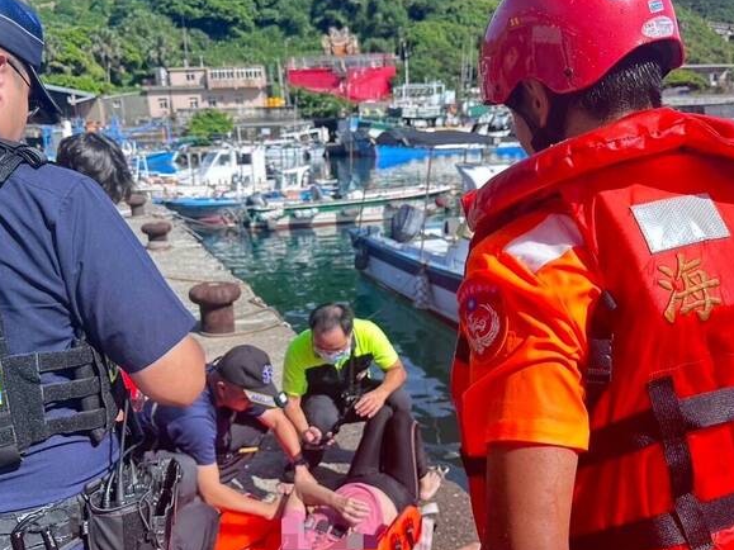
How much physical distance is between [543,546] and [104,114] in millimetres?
69175

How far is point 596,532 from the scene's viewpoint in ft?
3.89

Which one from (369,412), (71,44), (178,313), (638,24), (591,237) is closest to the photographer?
(591,237)

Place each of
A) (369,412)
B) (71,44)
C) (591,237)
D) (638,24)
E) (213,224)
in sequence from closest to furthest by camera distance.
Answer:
(591,237) → (638,24) → (369,412) → (213,224) → (71,44)

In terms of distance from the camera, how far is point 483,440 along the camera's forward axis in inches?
41.1

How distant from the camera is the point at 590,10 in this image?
4.25 feet

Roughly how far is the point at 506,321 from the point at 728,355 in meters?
0.41

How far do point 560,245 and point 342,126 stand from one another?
209 ft

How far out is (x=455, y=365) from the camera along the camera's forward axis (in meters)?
1.31

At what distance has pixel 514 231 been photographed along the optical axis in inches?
44.7

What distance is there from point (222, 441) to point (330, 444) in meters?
1.05

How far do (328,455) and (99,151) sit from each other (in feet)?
8.98

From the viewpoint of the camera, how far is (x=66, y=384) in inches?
60.5

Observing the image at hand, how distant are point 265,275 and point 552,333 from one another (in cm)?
2170

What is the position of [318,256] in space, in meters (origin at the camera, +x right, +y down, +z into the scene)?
(-1.72, -0.64, 24.27)

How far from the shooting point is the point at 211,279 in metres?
11.5

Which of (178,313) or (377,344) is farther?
(377,344)

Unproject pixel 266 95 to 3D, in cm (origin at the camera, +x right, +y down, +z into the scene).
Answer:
(-1130, -2022, 7758)

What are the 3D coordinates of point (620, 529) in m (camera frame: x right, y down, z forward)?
(0.45, 0.45, 1.17)

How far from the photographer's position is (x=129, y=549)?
1619mm

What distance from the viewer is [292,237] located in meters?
26.8

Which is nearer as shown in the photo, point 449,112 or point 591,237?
point 591,237
